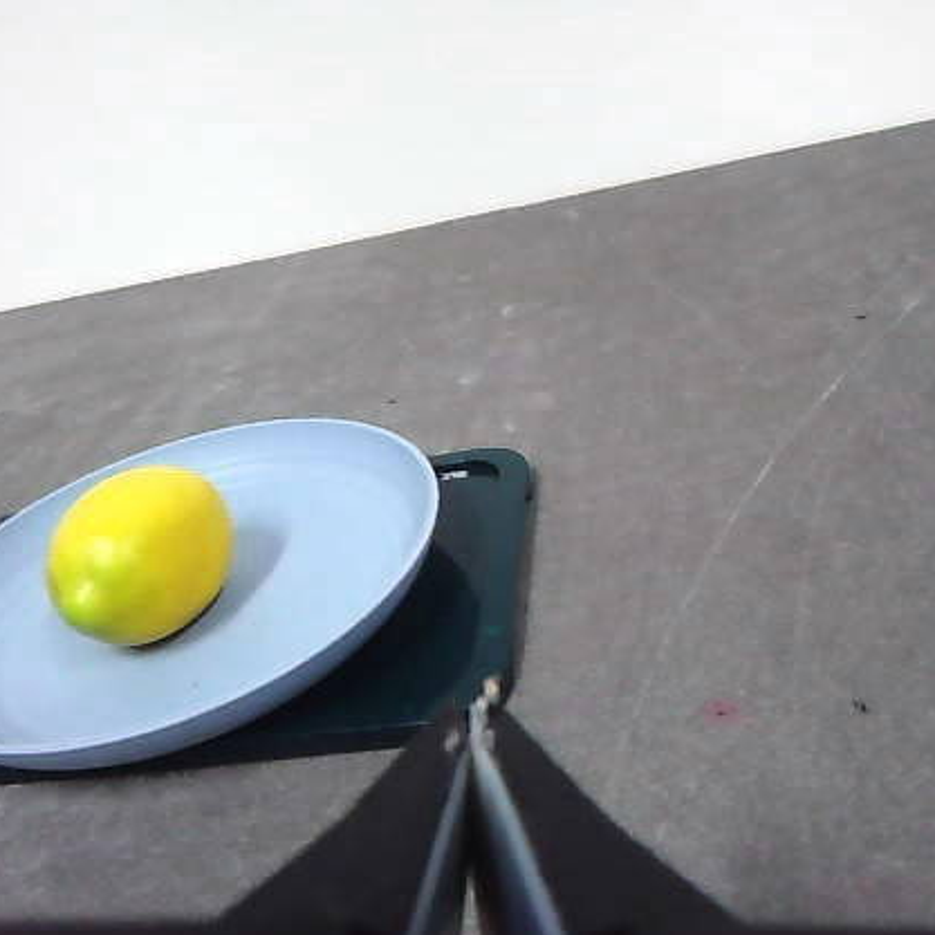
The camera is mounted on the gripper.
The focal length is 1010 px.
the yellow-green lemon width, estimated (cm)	6.1
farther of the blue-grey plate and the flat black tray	blue-grey plate
